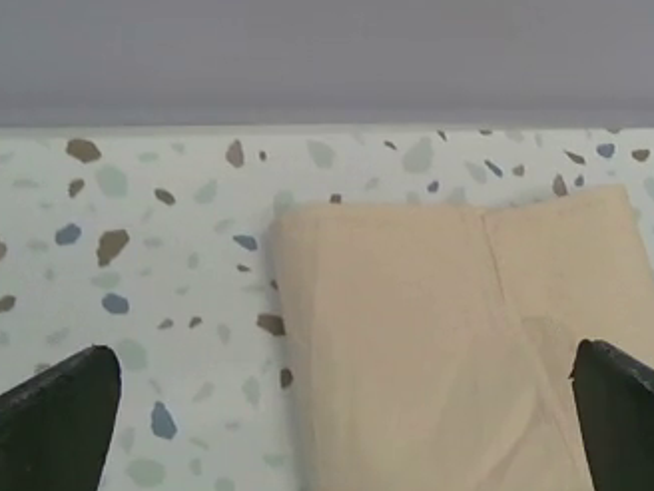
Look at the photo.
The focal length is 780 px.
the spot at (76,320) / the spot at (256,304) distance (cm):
10.2
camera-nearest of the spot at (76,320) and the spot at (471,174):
spot at (76,320)
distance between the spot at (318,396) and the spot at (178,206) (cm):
14.5
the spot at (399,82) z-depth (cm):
52.0
